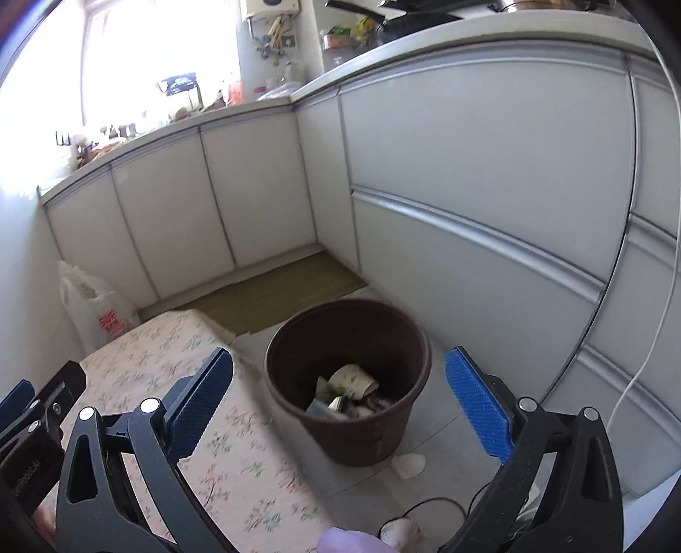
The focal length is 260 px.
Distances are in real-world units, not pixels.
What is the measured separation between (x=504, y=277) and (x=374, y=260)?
1.554 feet

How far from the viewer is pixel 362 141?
0.648 m

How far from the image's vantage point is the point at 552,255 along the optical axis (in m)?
0.302

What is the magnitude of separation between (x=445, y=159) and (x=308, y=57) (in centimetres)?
139.0

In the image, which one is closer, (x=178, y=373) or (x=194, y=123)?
(x=178, y=373)

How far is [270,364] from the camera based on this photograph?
391mm

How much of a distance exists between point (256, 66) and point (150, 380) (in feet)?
5.601

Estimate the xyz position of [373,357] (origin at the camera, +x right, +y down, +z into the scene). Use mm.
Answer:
(70, 173, 545)

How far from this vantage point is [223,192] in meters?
0.965

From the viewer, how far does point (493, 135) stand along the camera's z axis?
1.047 ft

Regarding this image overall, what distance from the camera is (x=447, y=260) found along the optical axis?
0.535m

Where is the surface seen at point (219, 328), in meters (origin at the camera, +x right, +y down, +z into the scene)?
(-0.369, 0.155, 0.731)

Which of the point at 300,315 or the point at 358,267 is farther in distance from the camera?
the point at 358,267

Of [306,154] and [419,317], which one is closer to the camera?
[419,317]

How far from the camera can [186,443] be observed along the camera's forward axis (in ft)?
0.205

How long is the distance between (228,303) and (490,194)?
103.8 centimetres

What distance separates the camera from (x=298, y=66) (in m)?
1.194

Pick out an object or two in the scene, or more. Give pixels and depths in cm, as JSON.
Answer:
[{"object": "crumpled white scrap", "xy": [409, 464], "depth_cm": 43.2}, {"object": "crumpled floral-printed paper cup", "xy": [353, 377], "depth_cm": 51.2}]
